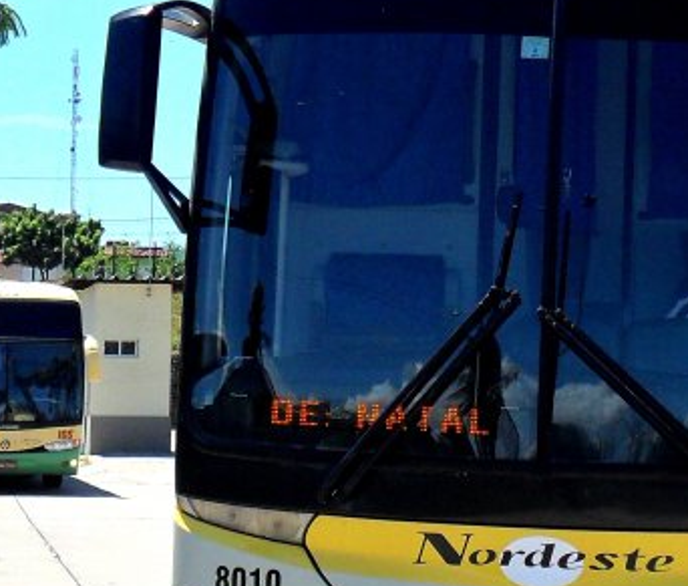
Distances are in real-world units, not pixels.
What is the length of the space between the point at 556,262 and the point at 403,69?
878mm

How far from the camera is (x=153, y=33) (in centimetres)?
639

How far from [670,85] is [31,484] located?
94.0 feet

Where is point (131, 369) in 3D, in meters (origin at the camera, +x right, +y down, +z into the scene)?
(-5.02, 1.81, 43.29)

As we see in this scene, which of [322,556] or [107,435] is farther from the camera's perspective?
[107,435]

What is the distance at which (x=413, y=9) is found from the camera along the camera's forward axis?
6.30m

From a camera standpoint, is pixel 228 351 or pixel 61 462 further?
pixel 61 462

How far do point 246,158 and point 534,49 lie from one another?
106 cm

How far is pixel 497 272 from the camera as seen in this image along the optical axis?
19.6ft

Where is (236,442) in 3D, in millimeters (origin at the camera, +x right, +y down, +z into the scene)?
(-362, 502, 6129)

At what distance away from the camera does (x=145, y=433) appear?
43.9 m

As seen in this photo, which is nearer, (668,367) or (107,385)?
(668,367)

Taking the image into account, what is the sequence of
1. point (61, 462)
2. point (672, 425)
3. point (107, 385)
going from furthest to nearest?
point (107, 385), point (61, 462), point (672, 425)

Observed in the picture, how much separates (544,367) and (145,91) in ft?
5.57

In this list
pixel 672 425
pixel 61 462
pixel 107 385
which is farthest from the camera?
pixel 107 385

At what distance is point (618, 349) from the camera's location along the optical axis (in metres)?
5.88

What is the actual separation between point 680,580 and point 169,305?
38.0m

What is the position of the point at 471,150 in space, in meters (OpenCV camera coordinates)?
(0.43, -0.48, 6.11)

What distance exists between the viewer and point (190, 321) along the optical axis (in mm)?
6343

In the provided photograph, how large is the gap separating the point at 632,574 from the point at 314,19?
7.23 feet

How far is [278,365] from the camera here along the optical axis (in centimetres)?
612

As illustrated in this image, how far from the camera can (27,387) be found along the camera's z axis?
31.0 meters

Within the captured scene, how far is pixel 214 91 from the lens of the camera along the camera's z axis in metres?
6.43
